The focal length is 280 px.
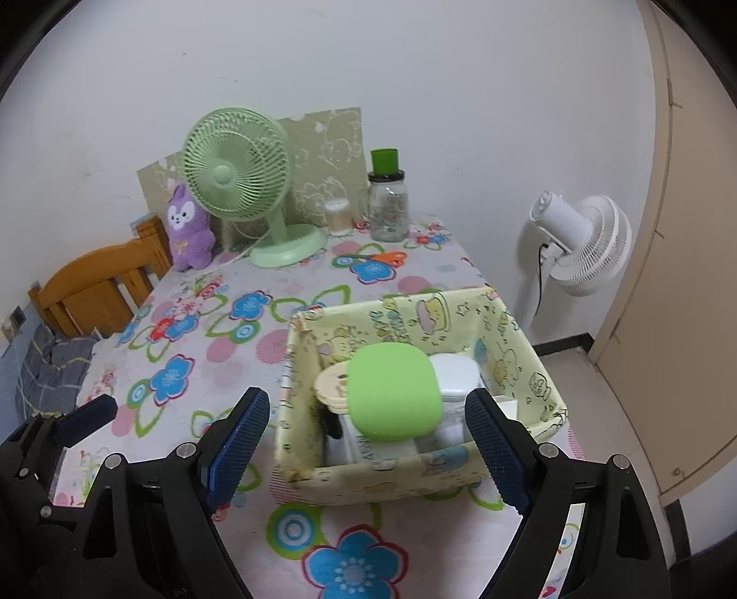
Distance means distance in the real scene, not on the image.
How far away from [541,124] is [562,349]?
106.7cm

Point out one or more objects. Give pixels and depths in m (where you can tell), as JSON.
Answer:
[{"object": "green rounded lid", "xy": [392, 396], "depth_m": 0.211}, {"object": "flowered tablecloth", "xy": [184, 322], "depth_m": 0.435}, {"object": "wooden chair", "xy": [101, 286]}, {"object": "green cap", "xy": [385, 161], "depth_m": 0.469}, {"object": "white container", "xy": [455, 382], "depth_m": 0.228}, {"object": "small cotton-swab tub", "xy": [337, 216], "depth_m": 0.588}]

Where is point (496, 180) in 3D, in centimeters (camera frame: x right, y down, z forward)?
(34.4, -35.7, 63.0)

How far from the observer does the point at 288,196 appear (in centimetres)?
62.4

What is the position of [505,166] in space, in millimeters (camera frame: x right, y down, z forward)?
(364, -393, 605)

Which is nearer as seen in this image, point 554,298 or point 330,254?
point 330,254

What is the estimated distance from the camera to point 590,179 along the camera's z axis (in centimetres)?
61.3

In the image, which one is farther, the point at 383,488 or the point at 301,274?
the point at 301,274

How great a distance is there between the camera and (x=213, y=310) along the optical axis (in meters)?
0.45

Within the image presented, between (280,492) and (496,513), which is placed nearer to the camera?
(496,513)

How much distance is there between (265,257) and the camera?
1.796ft

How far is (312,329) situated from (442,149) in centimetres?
56.9

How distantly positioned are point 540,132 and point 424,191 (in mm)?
389

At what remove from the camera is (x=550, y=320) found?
3.384ft

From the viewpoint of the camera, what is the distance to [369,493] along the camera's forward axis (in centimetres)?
16.0

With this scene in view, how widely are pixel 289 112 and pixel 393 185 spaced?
0.30 m

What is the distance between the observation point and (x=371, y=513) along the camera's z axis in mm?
201

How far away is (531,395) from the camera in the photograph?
18.9 centimetres
